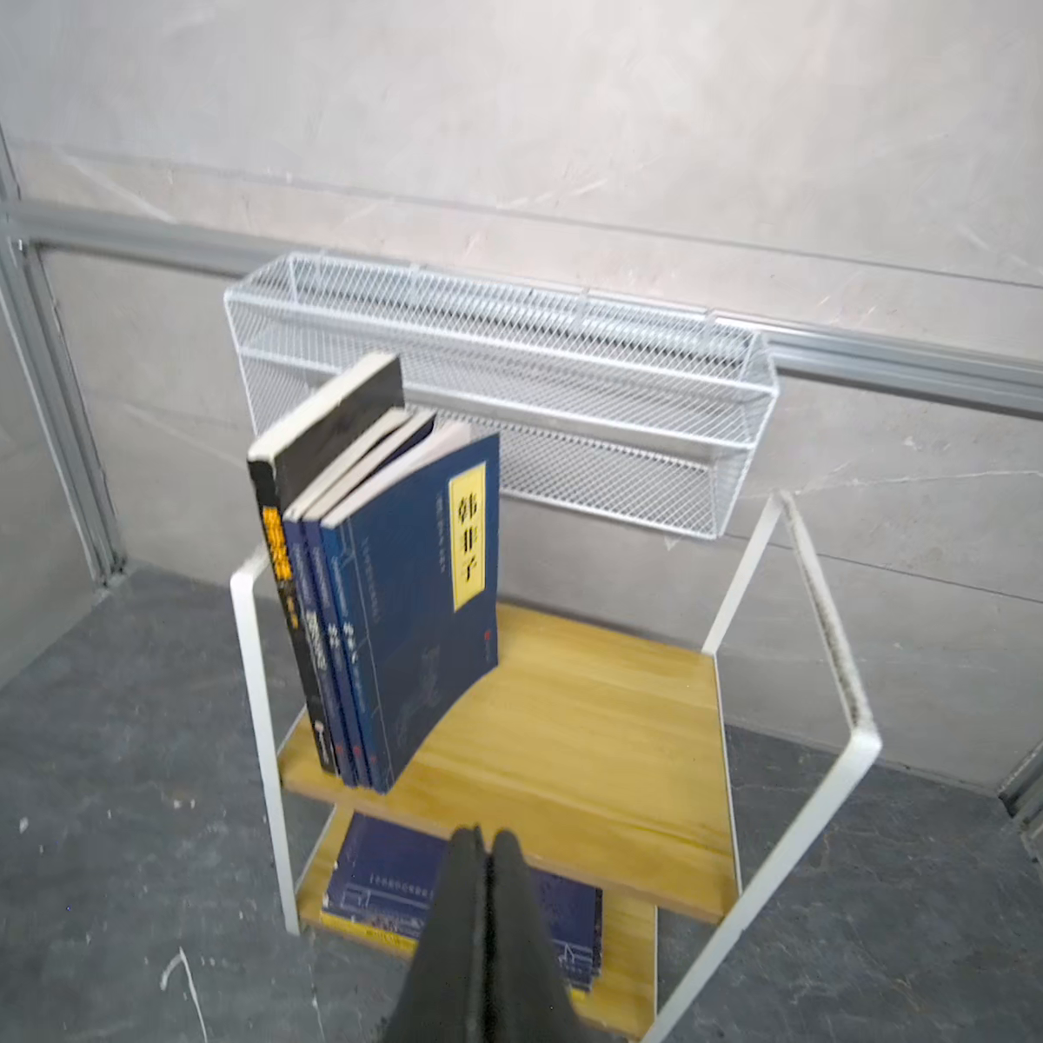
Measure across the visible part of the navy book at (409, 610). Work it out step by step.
Physical size ≈ 19.1 cm
Endpoints: (409, 452), (409, 759)
Apparent size = 759 − 452 = 307 px
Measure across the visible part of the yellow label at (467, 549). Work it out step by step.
Physical size ≈ 8.6 cm
Endpoints: (467, 471), (467, 601)
Apparent size = 601 − 471 = 130 px
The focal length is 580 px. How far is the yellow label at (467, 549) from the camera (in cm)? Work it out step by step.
Distance = focal length × physical size / apparent size = 580 × 8.6 / 130 = 38.4 cm
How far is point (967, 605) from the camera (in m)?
0.577
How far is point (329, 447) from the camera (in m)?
0.309
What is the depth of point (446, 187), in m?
0.510
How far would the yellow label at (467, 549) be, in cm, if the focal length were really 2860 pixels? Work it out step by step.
Distance = focal length × physical size / apparent size = 2860 × 8.6 / 130 = 189.2 cm
